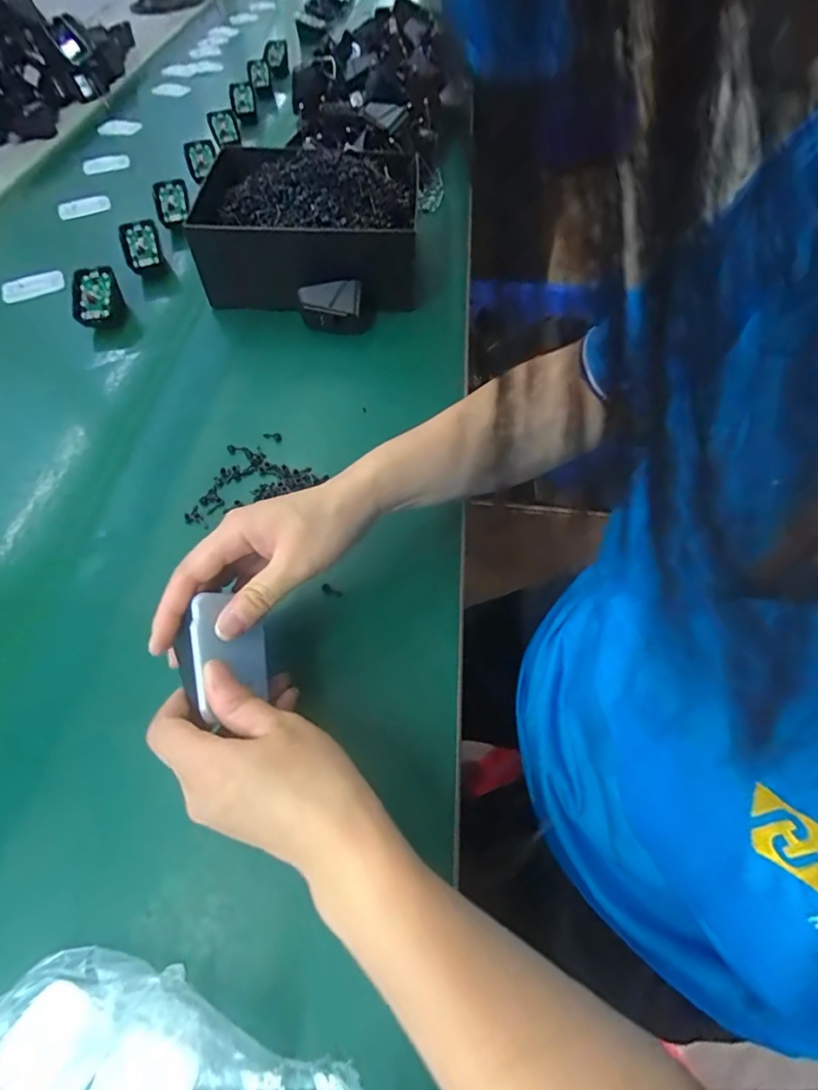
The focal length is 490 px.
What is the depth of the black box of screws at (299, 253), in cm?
56.7
